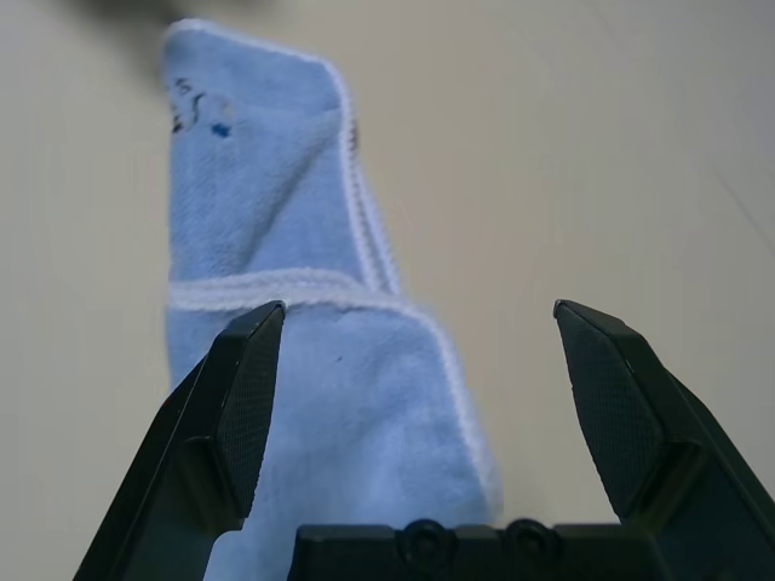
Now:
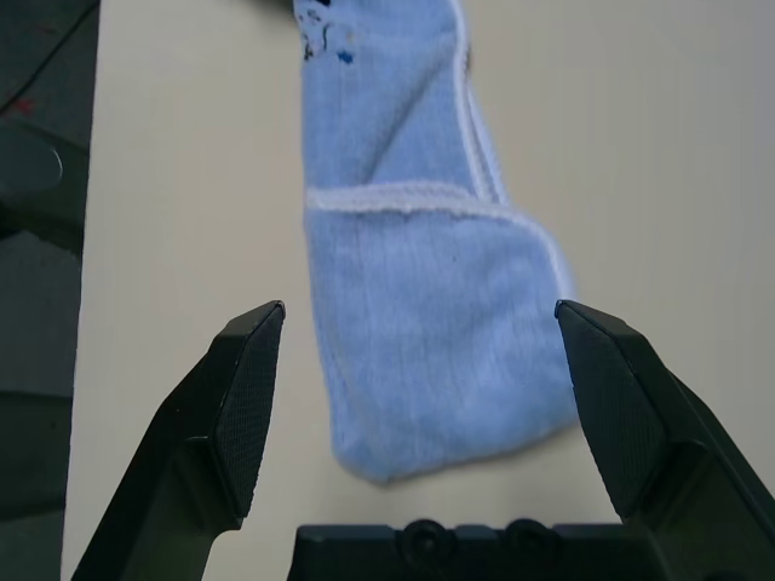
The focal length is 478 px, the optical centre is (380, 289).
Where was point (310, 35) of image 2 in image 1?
[179, 106]
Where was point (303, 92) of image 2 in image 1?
[172, 167]
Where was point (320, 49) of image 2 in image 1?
[190, 121]
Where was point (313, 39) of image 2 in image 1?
[182, 110]
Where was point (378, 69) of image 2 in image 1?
[257, 145]
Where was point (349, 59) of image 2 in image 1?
[225, 132]
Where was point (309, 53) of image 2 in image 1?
[178, 126]
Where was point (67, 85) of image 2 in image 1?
out of view
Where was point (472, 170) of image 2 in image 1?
[360, 253]
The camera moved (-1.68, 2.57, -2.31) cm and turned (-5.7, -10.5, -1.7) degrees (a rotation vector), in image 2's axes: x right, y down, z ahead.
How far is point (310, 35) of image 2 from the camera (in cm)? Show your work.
Same point in image 1: (179, 106)
Lens distortion: small
Corrected for the turn = (179, 106) rotated by (5.7, 10.5, 1.7) degrees = (275, 57)
Shift in x = 275 - 310 = -35 px
Pixels from centre = 275 - 380 = -105 px
Depth = (focal length * move right - pixels from centre * move ahead) / shift = (478 * (-1.68) - (-105) * (-2.31)) / (-35) = (-803.04 - 242.55) / (-35) = -1045.59 / (-35) = 29.9 cm
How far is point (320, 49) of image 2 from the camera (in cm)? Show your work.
Same point in image 1: (190, 121)
Lens distortion: small
Corrected for the turn = (190, 121) rotated by (5.7, 10.5, 1.7) degrees = (286, 72)
Shift in x = 286 - 320 = -34 px
Pixels from centre = 286 - 380 = -94 px
Depth = (focal length * move right - pixels from centre * move ahead) / shift = (478 * (-1.68) - (-94) * (-2.31)) / (-34) = (-803.04 - 217.14) / (-34) = -1020.18 / (-34) = 30.0 cm
